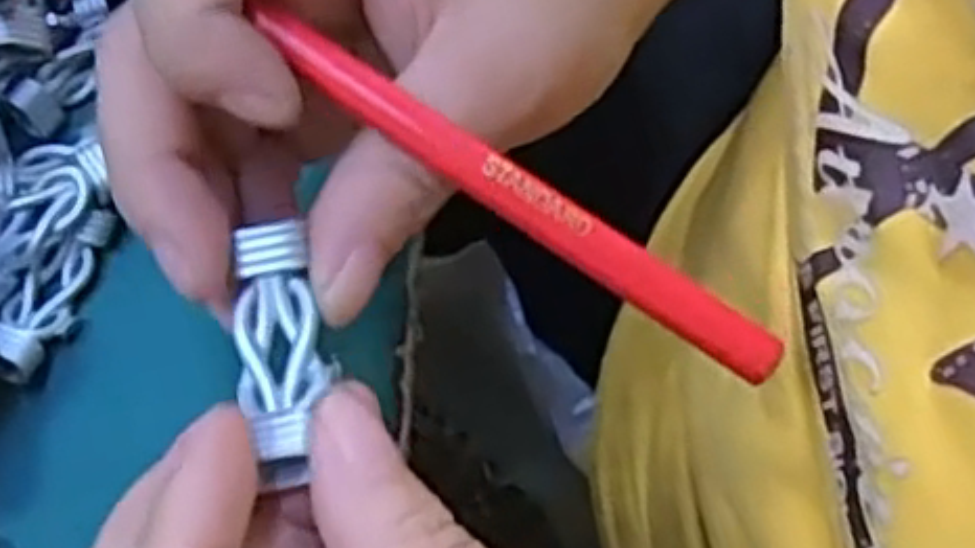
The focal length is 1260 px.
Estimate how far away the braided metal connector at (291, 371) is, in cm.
21.2
